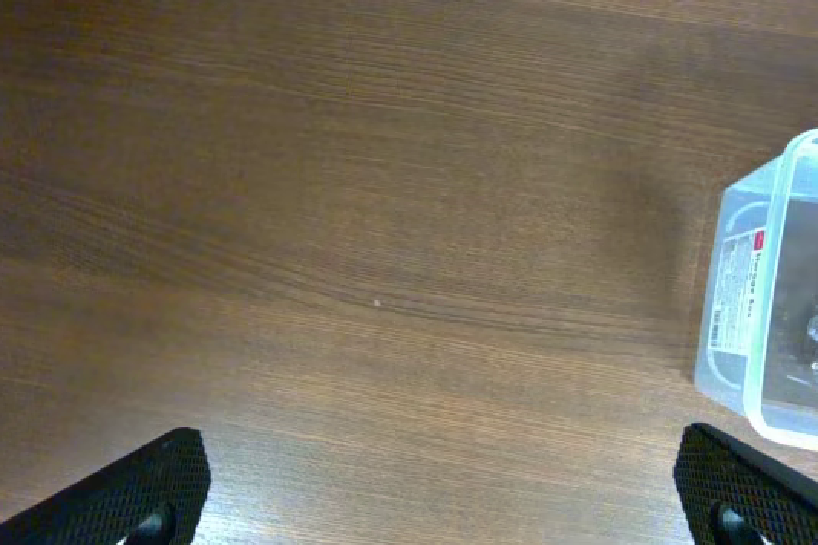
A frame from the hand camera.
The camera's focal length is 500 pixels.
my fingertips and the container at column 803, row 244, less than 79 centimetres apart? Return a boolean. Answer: True
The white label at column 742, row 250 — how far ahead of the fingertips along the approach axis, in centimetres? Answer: Roughly 22.8 centimetres
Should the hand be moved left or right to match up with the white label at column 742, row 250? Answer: Right
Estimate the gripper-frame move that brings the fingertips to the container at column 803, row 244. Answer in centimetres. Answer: Right 27.6 centimetres, down 7.2 centimetres, forward 28.3 centimetres
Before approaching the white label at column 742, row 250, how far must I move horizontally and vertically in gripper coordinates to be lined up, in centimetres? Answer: Right 19.4 centimetres, down 5.4 centimetres
